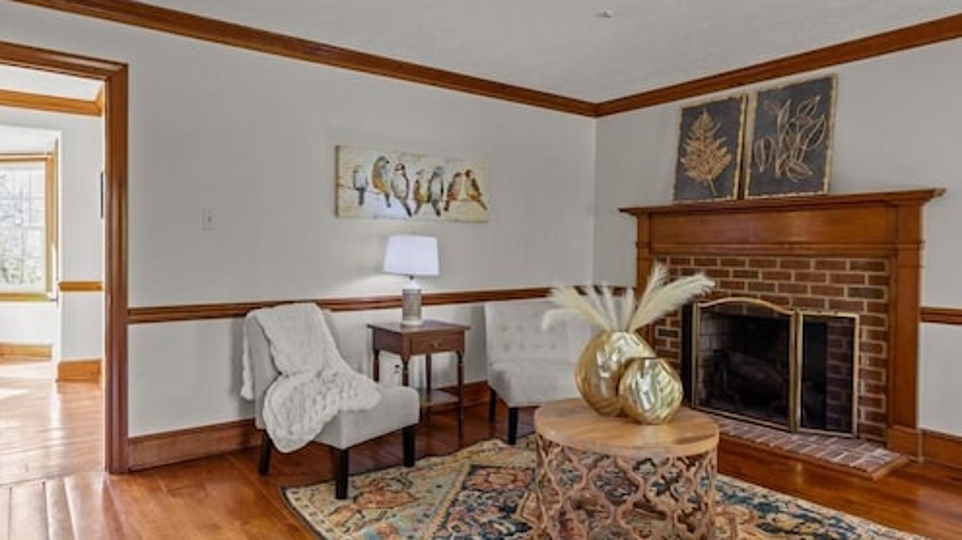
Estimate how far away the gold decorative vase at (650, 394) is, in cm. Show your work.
Edges: (650, 356), (650, 424)
True size ≈ 25.8 cm
Size in the image = 424 - 356 = 68 px
Focal length ≈ 660 px
Distance from the camera = focal length * true size / size in the image = 660 * 25.8 / 68 = 250.4 cm
